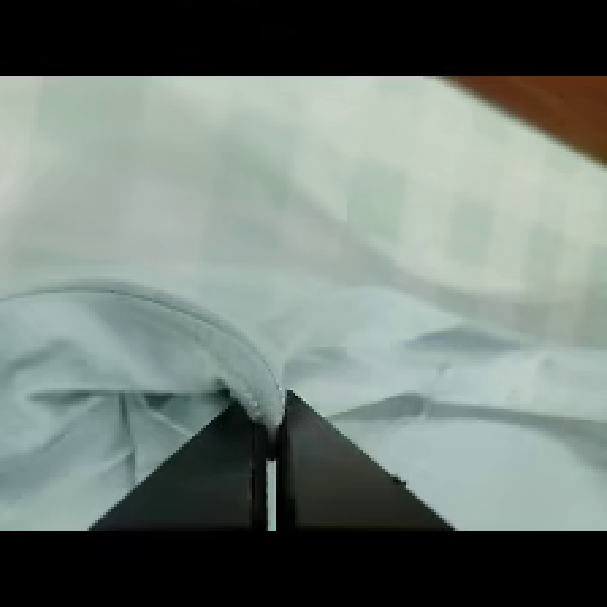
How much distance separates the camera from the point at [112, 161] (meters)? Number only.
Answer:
0.261
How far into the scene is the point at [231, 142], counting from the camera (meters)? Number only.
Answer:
0.291
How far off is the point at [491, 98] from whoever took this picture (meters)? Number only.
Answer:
0.387
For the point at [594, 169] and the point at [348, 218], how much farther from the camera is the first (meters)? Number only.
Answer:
0.120
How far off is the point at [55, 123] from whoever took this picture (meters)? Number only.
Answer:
0.246
